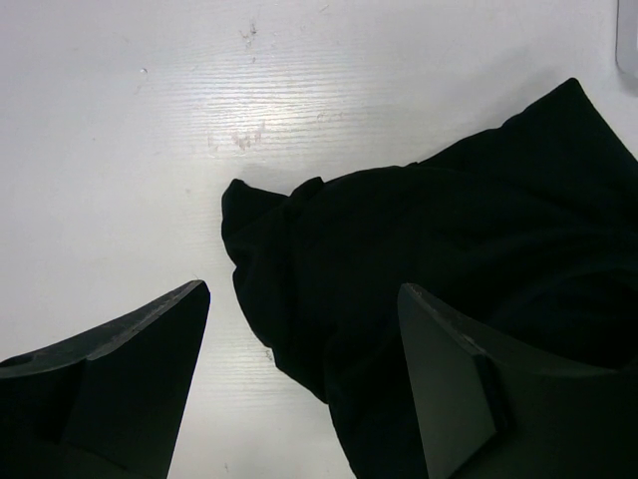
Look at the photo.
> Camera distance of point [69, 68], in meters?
0.325 meters
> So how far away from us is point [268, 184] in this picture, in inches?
12.8 inches
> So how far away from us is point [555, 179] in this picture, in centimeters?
26.1 centimeters
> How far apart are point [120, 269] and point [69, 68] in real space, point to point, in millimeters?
175 millimeters
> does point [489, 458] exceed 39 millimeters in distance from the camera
yes
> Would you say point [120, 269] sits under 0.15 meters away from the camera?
no
